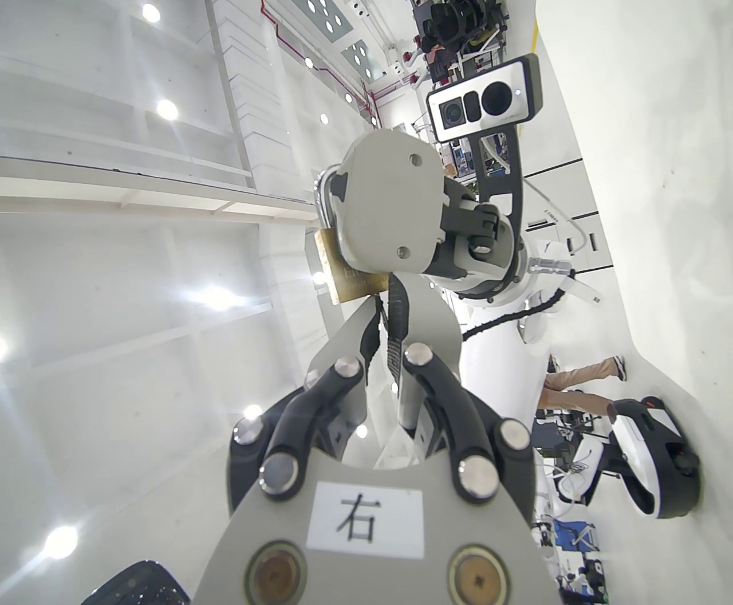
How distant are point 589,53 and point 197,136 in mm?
4721

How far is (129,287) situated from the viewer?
2888mm

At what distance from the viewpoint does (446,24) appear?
341.1cm

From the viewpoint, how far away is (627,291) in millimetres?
405

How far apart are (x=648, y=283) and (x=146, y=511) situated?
4.242 meters

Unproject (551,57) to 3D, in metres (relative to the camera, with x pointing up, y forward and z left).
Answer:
(0.381, 0.425, -0.311)

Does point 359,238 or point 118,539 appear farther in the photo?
point 118,539

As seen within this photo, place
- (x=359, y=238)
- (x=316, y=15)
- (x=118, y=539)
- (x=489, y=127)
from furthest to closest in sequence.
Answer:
(x=316, y=15)
(x=118, y=539)
(x=489, y=127)
(x=359, y=238)

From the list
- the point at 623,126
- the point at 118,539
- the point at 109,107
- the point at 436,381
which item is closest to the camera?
the point at 436,381

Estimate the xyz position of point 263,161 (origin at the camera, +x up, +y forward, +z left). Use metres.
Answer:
(1.868, 4.055, 1.506)

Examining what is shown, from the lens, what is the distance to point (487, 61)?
403.9cm

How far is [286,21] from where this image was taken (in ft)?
15.178

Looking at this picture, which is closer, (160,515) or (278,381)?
(160,515)

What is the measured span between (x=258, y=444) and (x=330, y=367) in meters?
0.029

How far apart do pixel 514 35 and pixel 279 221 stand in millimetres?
3898

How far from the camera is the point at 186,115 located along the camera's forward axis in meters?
3.689

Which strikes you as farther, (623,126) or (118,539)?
(118,539)

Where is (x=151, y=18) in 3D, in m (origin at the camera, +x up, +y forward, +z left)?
(3.685, 3.362, 2.947)

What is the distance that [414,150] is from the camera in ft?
0.373

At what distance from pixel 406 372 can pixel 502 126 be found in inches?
6.31

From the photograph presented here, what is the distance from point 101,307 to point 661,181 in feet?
12.753

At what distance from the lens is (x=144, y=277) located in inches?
118.58

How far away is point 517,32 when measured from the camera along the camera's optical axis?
9.572 feet
